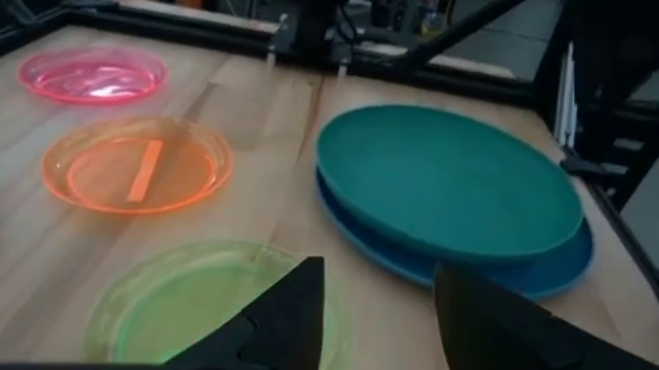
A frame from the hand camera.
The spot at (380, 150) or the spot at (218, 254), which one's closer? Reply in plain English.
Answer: the spot at (218, 254)
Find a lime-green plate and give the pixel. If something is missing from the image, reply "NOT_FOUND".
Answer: (197, 304)
